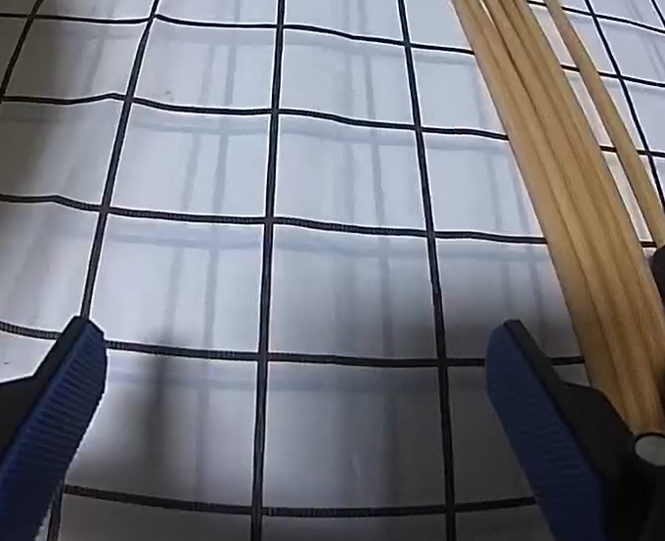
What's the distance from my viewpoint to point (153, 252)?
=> I'd say 15.9 centimetres.
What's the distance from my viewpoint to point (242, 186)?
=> I'd say 17.2 centimetres.
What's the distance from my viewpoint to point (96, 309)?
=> I'd say 14.9 centimetres.
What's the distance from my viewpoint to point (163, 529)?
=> I'd say 12.9 centimetres.
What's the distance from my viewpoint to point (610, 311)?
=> I'd say 17.0 centimetres.
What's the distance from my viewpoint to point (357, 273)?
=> I'd say 16.6 centimetres.
